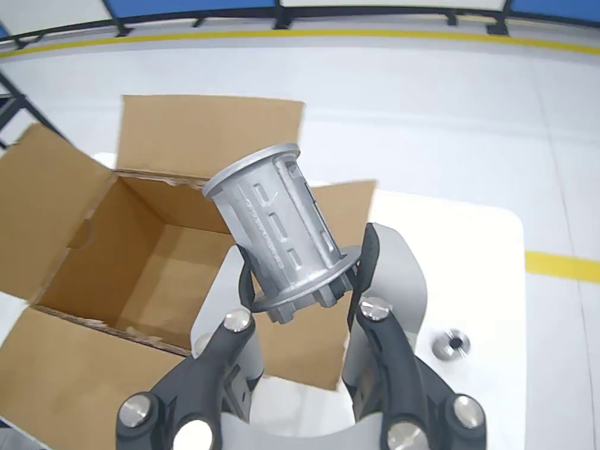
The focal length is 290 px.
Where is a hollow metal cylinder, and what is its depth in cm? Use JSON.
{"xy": [263, 198], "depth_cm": 11.6}
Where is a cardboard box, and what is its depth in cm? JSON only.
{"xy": [115, 259], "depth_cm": 47.8}
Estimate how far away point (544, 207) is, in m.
1.164
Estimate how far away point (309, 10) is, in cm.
197.2
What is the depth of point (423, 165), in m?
1.346
